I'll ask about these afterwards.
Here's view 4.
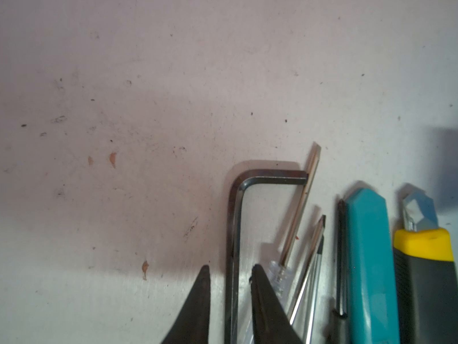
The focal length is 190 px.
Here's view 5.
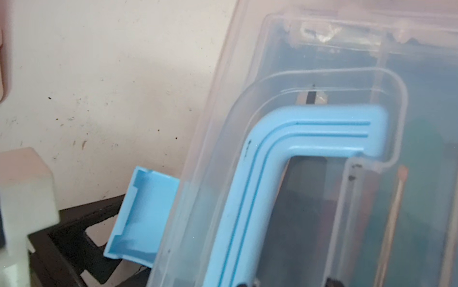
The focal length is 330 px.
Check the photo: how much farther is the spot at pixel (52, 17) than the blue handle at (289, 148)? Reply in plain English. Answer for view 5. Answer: 0.283 metres behind.
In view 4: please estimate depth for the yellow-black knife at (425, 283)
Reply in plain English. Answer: The yellow-black knife at (425, 283) sits about 0.116 metres away.
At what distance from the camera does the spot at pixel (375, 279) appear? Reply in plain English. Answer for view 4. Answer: Around 0.116 metres.
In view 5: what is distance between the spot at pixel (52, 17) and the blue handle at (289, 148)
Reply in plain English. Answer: approx 0.394 metres
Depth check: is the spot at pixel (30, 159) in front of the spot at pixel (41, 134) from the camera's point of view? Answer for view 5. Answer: yes
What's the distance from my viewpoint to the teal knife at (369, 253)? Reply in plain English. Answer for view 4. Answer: The teal knife at (369, 253) sits about 0.115 metres away.
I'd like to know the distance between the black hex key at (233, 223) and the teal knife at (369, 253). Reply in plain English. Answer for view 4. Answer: Estimated: 0.083 metres.
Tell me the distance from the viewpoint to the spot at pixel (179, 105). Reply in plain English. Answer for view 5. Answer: It's roughly 0.306 metres from the lens.
